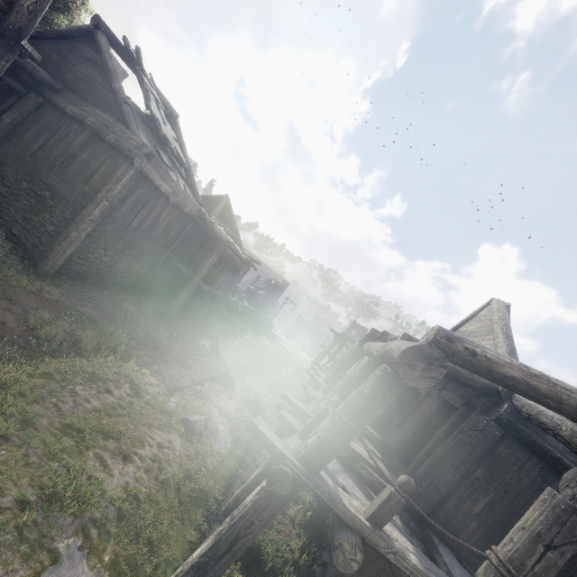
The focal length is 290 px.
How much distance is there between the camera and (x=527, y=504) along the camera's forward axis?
5.02 metres

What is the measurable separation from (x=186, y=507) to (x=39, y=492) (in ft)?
8.20

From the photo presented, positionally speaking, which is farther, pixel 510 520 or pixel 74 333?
pixel 74 333

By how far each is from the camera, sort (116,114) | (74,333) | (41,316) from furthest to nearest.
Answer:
(116,114) → (74,333) → (41,316)

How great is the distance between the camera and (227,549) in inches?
146

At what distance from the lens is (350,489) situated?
433cm

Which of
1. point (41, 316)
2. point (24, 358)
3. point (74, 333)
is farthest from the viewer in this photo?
point (74, 333)

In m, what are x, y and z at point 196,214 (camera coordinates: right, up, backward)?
(-4.71, 3.79, -14.71)

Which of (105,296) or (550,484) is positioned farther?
(105,296)

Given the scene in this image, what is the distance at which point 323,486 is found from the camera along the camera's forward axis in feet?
11.9

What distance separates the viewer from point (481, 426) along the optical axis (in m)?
5.34

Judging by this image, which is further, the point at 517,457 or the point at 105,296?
the point at 105,296

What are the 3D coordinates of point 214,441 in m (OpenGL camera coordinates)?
(-2.01, -4.14, -7.81)

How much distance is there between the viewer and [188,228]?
14867 mm

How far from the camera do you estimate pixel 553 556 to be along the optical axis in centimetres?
309

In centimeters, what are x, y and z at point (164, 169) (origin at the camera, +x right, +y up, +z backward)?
(-489, 471, -1138)

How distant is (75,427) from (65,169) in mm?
9078

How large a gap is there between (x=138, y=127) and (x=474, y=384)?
12.9 metres

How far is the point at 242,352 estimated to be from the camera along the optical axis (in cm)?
1762

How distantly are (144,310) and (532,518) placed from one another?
44.6 feet

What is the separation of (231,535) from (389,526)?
2.06 meters

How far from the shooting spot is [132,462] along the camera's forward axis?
5426mm

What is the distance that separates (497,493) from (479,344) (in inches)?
130
